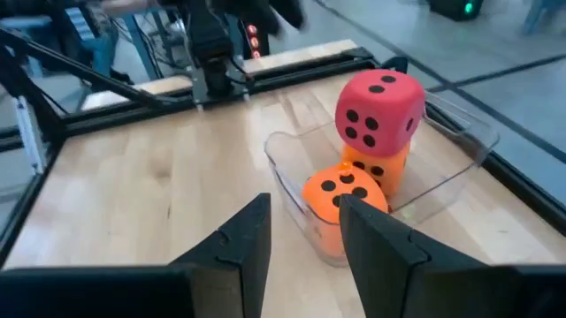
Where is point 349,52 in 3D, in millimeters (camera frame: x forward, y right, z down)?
(729, 174, -270)

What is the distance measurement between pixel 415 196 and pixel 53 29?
6.967 feet

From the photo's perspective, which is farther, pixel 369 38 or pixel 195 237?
pixel 369 38

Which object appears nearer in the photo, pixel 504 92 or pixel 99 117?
pixel 99 117

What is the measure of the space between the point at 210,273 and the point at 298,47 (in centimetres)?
311.0

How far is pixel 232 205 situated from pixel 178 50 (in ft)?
9.649

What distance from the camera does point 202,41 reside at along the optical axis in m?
0.566

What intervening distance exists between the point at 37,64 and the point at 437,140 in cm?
75.8

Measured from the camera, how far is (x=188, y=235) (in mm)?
405

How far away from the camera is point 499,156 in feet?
1.403

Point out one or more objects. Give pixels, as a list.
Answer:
- orange die [381,165]

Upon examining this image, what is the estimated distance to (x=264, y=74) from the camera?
0.701 m

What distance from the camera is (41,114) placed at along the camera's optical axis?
575mm

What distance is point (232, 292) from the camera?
53mm

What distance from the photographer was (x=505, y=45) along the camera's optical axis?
2515 mm

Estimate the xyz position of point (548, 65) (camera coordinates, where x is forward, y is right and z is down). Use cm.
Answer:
(221.0, 207.4, -72.0)

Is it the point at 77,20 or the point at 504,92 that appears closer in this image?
the point at 77,20

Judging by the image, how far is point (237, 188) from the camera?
46.1cm
